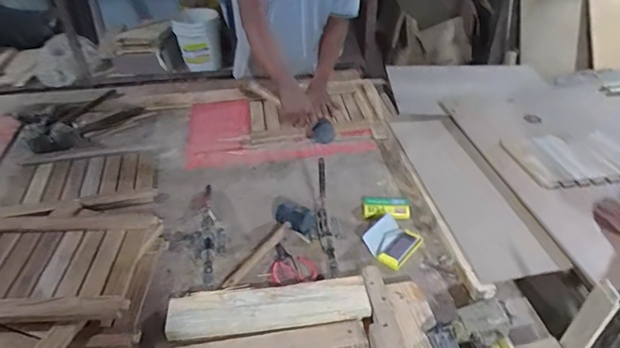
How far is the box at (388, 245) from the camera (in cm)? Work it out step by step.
Edges: (373, 223), (409, 257)
Actual size parallel to the image plane ~ 12.5 cm
Size in the image = sqrt((409 - 373)**2 + (257 - 223)**2) = 50 px
Focal length ~ 450 px
Depth = focal length * actual size / size in the image = 450 * 12.5 / 50 = 112.5 cm
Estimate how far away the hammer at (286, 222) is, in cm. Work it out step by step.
Edges: (281, 197), (221, 288)
Actual size parallel to the image plane ~ 27.1 cm
Size in the image = sqrt((281 - 221)**2 + (288 - 197)**2) = 109 px
Depth = focal length * actual size / size in the image = 450 * 27.1 / 109 = 111.9 cm
